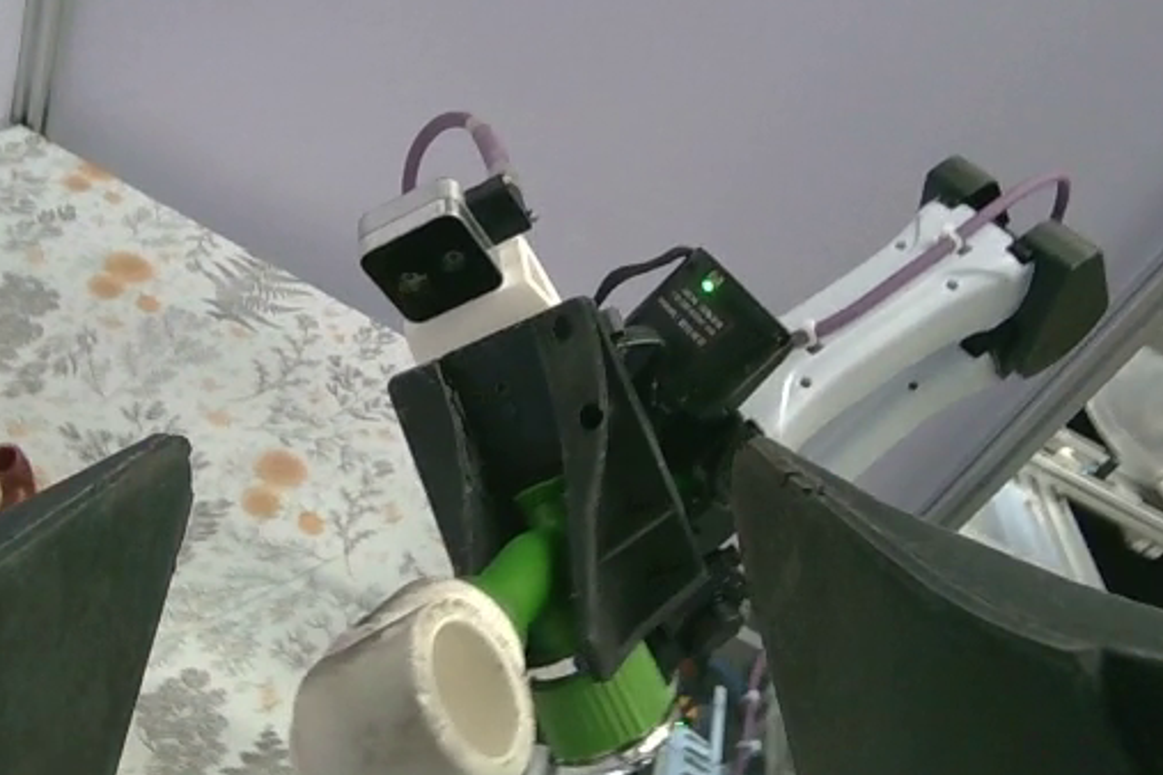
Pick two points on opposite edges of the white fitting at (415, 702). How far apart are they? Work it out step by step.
Physical size ≈ 4.4 cm
Edges: (291, 752), (517, 662)
Apparent size = √((517 − 291)² + (752 − 662)²) = 243 px
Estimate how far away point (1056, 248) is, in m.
0.446
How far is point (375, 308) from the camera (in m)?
0.917
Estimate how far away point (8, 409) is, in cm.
62.3
